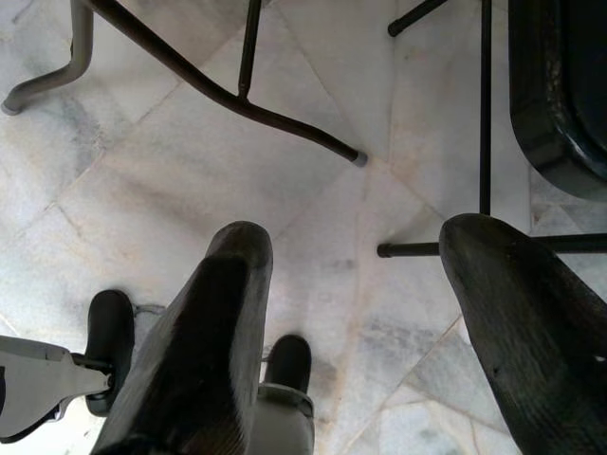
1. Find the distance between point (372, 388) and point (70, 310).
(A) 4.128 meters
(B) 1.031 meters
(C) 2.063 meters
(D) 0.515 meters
D
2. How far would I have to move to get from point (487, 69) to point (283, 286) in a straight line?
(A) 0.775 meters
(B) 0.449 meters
B
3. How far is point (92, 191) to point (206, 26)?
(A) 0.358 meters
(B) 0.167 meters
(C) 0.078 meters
A
